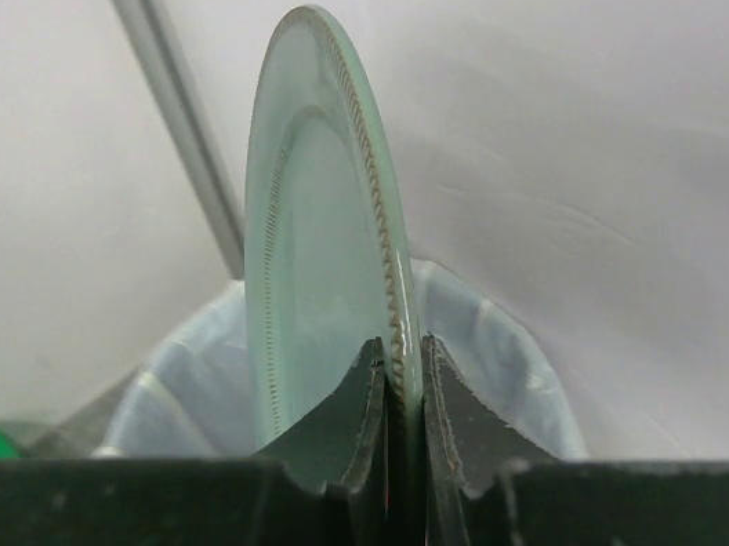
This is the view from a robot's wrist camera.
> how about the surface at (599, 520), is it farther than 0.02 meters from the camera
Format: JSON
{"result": true}
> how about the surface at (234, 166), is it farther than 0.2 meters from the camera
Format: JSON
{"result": true}
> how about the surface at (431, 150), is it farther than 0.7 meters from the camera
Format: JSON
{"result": false}
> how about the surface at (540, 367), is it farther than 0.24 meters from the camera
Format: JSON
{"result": true}
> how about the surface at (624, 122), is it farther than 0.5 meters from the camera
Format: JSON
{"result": false}
